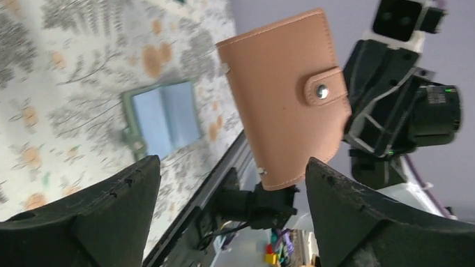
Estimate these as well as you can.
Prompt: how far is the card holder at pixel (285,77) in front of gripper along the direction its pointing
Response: 6.3 centimeters

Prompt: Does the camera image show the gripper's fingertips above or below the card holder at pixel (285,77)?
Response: below

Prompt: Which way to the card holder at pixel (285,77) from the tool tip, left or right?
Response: right

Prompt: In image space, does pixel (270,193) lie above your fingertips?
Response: no

